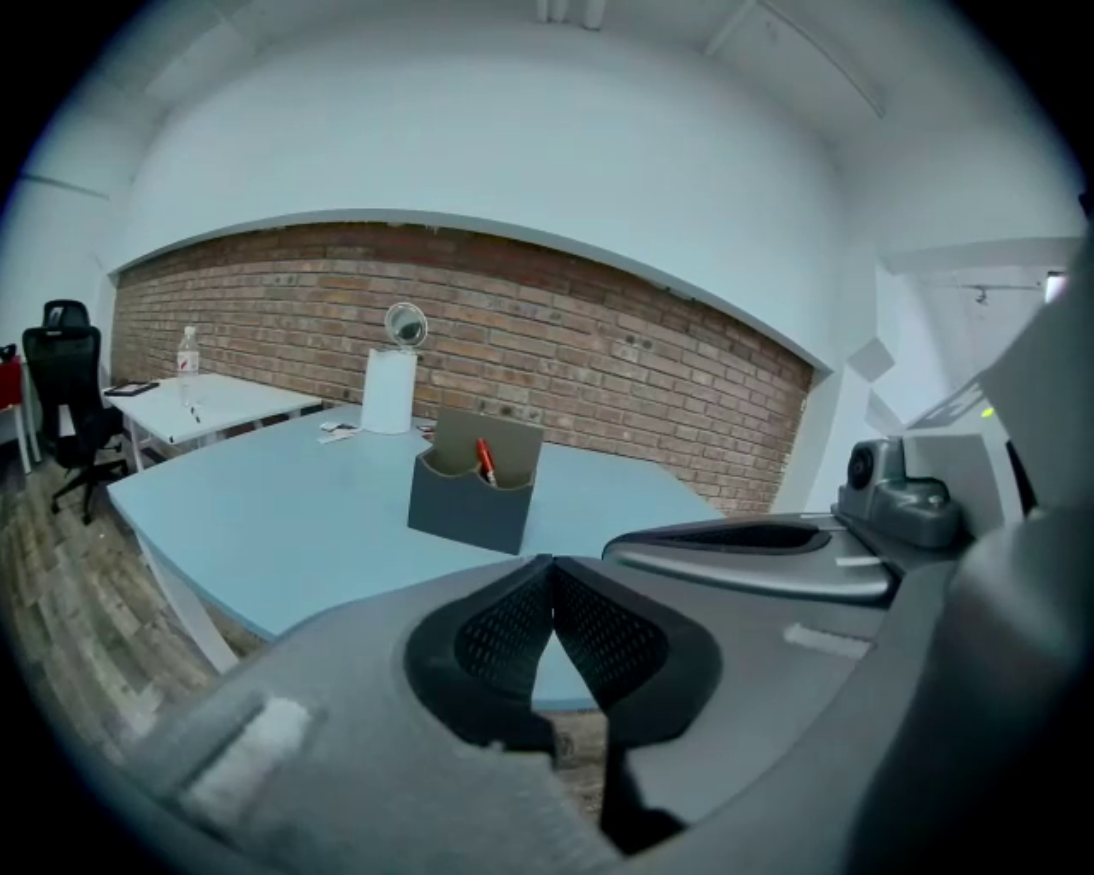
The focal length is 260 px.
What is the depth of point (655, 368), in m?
0.91
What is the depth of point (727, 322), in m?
0.89
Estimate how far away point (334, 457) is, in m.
0.42
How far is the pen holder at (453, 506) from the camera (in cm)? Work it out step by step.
Real span ≈ 15.6 cm
Edge pixels: (413, 466), (532, 492)
Apparent span = sqrt((532 - 413)^2 + (492 - 466)^2) = 122 px
Depth = focal length * real span / apparent span = 260 * 15.6 / 122 = 33.2 cm
